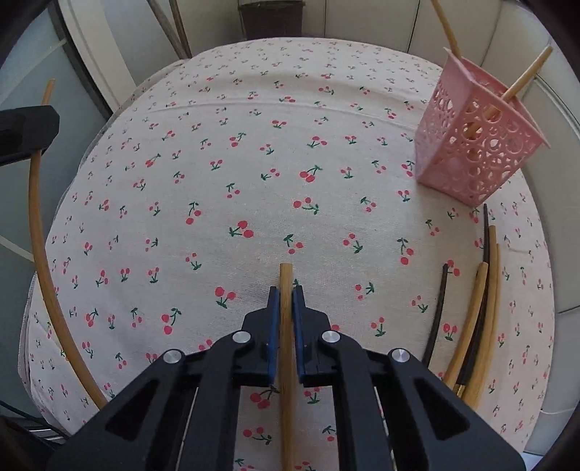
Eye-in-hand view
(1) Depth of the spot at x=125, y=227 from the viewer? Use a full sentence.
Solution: Seen from the camera, the spot at x=125, y=227 lies at a depth of 0.151 m.
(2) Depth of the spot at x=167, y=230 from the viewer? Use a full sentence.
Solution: Seen from the camera, the spot at x=167, y=230 lies at a depth of 0.148 m.
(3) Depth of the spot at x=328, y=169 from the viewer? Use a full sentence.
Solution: Seen from the camera, the spot at x=328, y=169 lies at a depth of 0.161 m.
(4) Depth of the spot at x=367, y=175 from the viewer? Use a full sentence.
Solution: Seen from the camera, the spot at x=367, y=175 lies at a depth of 0.158 m.
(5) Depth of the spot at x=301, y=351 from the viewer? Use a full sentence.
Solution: Seen from the camera, the spot at x=301, y=351 lies at a depth of 0.073 m.
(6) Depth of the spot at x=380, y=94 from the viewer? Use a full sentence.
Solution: Seen from the camera, the spot at x=380, y=94 lies at a depth of 0.196 m.
